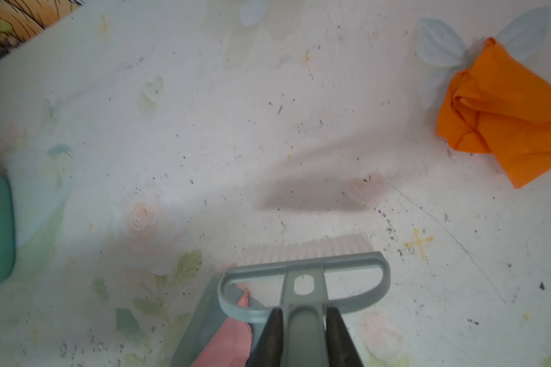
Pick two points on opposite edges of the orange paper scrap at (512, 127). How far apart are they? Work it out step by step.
Physical size ~ 7.3 cm
Edge pixels: (494, 154), (546, 81)
Apparent size = sqrt((546 - 494)**2 + (154 - 81)**2) = 90 px
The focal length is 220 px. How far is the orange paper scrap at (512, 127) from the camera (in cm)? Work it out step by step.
Distance = focal length * physical size / apparent size = 220 * 7.3 / 90 = 17.8 cm
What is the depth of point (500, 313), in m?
0.189
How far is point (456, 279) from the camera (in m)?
0.198
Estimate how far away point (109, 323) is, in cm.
29.5
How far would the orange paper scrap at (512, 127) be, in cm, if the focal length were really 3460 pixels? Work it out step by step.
Distance = focal length * physical size / apparent size = 3460 * 7.3 / 90 = 280.6 cm
